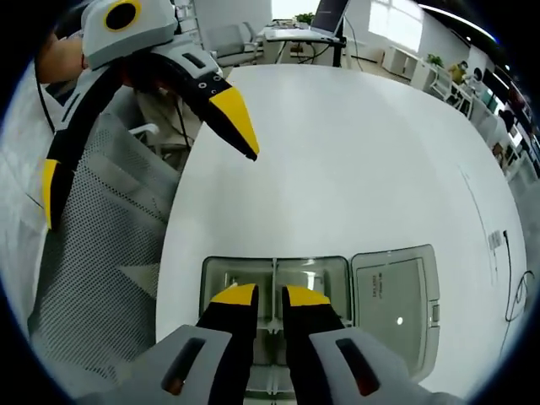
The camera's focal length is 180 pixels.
<question>Looking at this photo, what's the depth of pixel (269, 277) (centimeters)? Leave out the unit.</question>
<answer>17</answer>
<question>Estimate depth: pixel (267, 159). (in centimeters) Leave out the unit.</question>
<answer>25</answer>
<question>Need depth of pixel (373, 75) from the camera. (in centimeters) Leave out the unit.</question>
<answer>45</answer>
